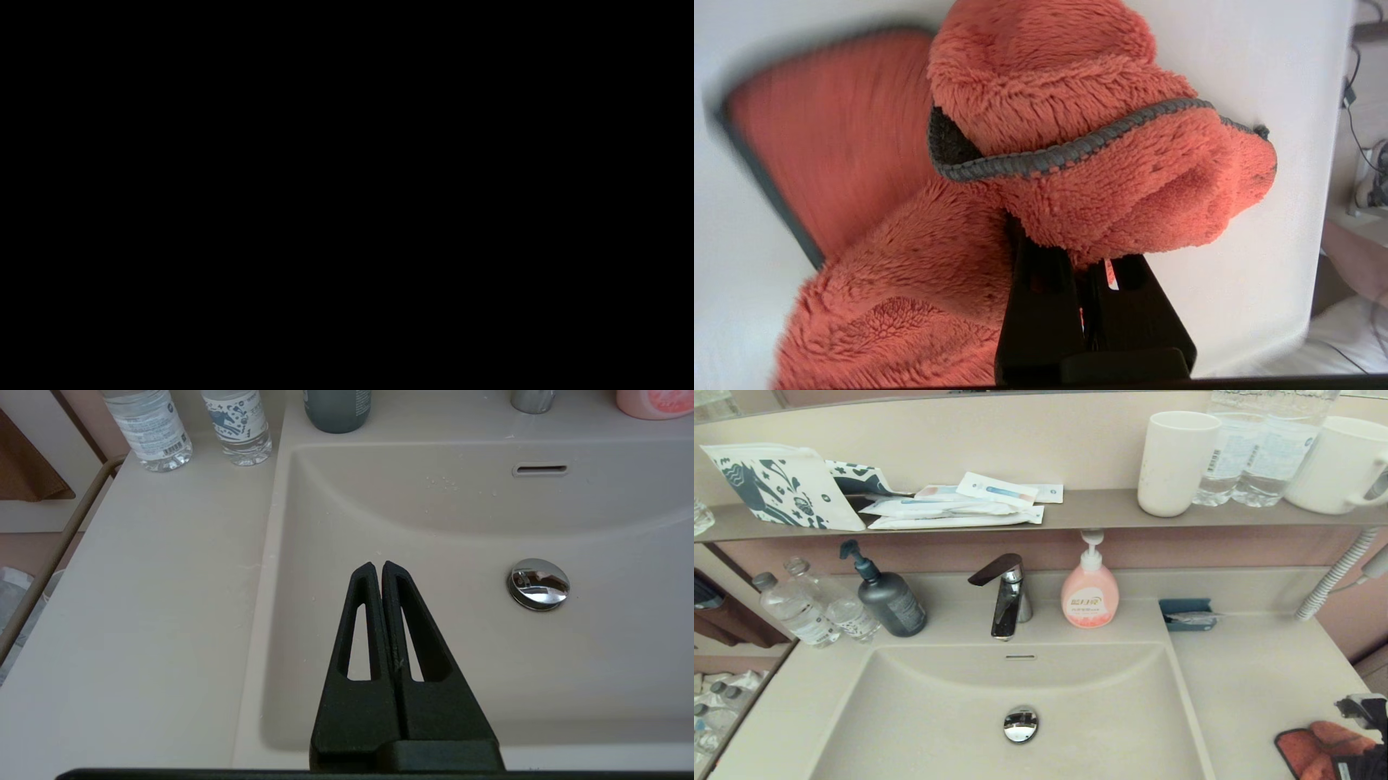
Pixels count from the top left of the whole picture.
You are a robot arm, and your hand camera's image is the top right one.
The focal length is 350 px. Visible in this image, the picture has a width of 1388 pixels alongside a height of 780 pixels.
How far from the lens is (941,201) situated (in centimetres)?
11.1

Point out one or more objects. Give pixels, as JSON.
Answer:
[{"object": "counter", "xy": [1263, 244]}, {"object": "towel", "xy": [1085, 178]}]
